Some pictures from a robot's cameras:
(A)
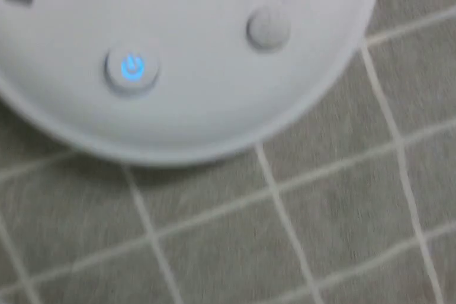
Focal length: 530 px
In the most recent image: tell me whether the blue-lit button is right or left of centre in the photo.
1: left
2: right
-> 1
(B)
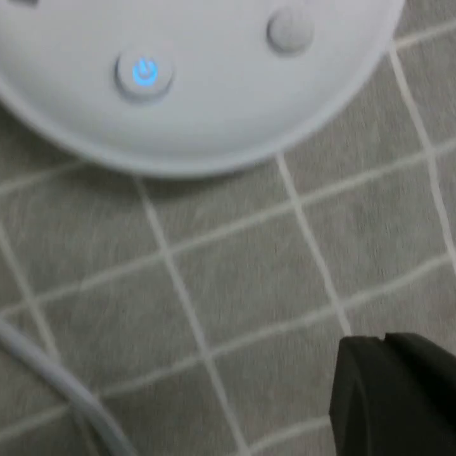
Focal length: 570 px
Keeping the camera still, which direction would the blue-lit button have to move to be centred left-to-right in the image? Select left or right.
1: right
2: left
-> 1
